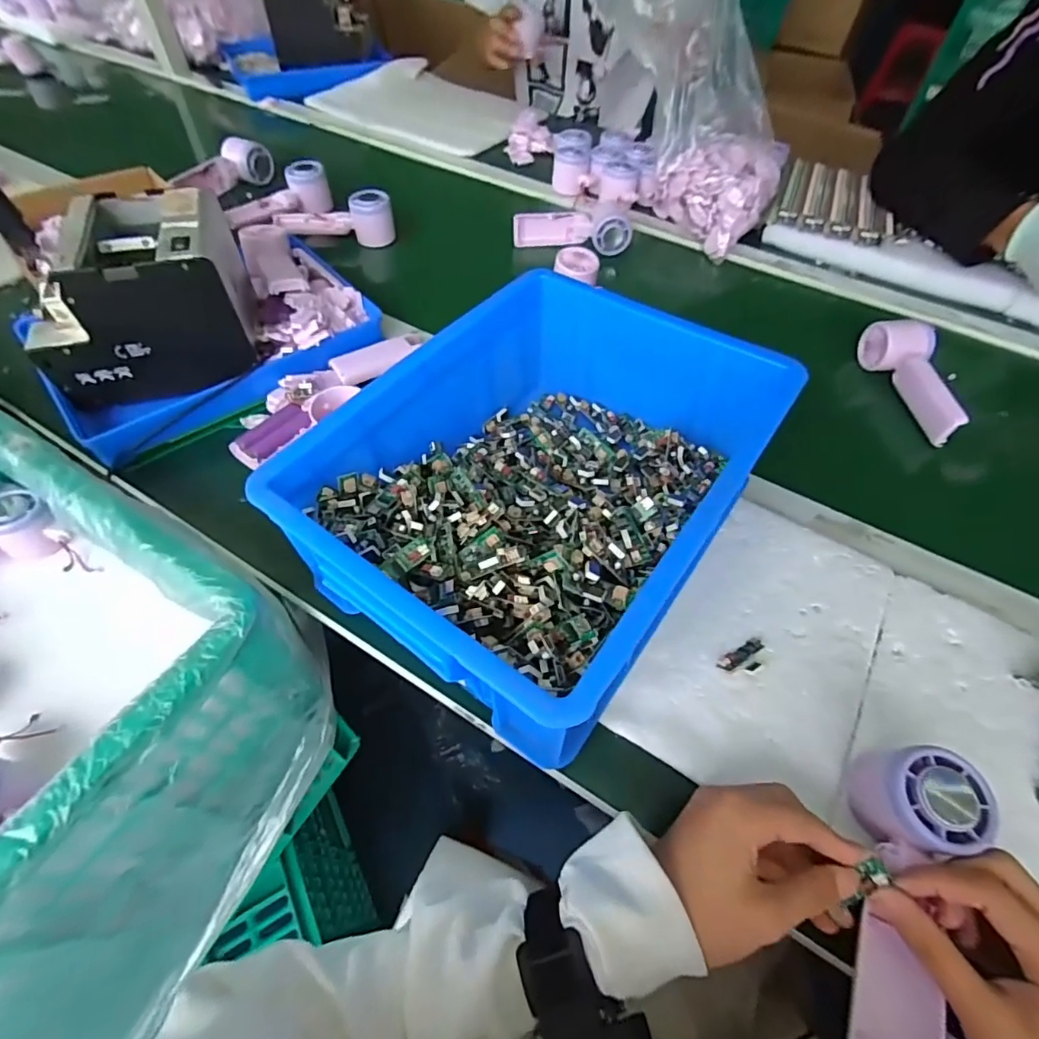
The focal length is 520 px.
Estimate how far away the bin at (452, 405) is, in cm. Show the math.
Opposite edges: (777, 352), (521, 756)
Actual span ≈ 38.5 cm
Apparent span = √((777 - 521)² + (756 - 352)²) = 478 px
Depth = focal length × actual span / apparent span = 520 × 38.5 / 478 = 41.9 cm
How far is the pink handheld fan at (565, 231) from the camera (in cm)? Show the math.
Opposite edges: (512, 231), (632, 236)
Actual span ≈ 17.3 cm
Apparent span = √((632 - 512)² + (236 - 231)²) = 120 px
Depth = focal length × actual span / apparent span = 520 × 17.3 / 120 = 75.0 cm
